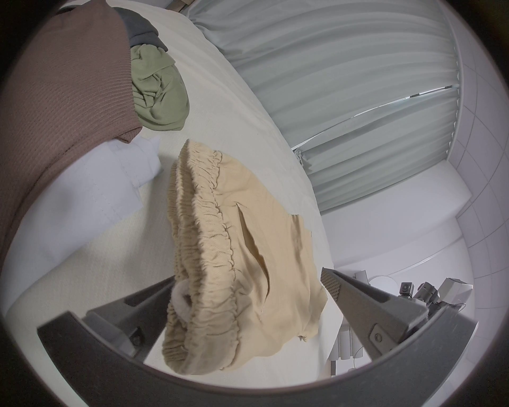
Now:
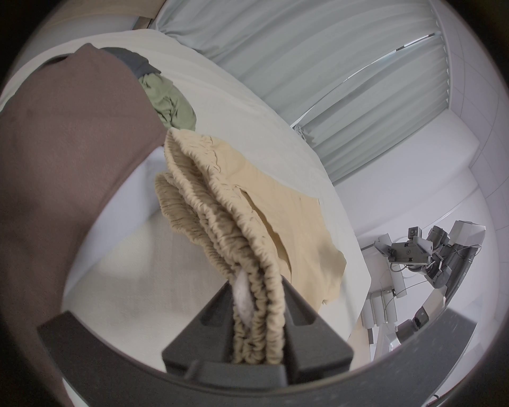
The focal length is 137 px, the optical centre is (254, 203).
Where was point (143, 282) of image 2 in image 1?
moved
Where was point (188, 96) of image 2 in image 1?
[190, 86]
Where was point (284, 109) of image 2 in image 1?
[288, 131]
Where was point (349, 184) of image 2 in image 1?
[335, 216]
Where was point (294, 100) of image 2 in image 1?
[301, 124]
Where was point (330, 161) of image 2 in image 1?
[321, 191]
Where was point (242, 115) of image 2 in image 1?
[247, 125]
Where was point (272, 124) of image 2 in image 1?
[275, 142]
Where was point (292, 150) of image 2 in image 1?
[290, 175]
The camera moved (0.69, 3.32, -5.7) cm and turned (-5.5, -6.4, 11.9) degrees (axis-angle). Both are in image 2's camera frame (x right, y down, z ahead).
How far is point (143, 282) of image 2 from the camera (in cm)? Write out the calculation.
Same point in image 1: it moved, so can't triangulate
Depth by eye: about 8.5 cm
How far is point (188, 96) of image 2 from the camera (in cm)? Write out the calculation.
Same point in image 1: (190, 86)
Lens distortion: too large to triangulate
Depth by eye: about 24.7 cm
